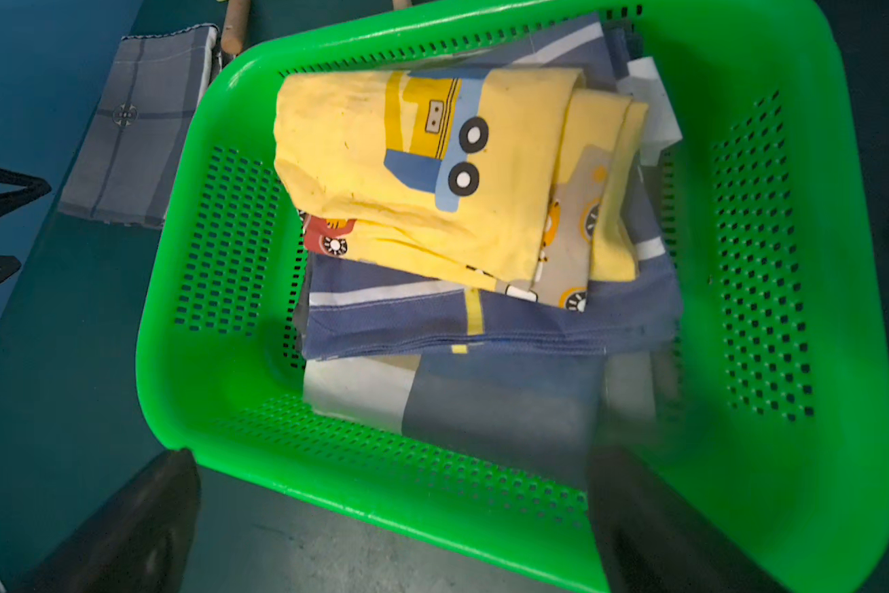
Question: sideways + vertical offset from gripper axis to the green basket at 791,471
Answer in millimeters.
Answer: It's 158 mm to the right and 68 mm down.

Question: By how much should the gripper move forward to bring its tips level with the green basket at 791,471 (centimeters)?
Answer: Around 5.7 cm forward.

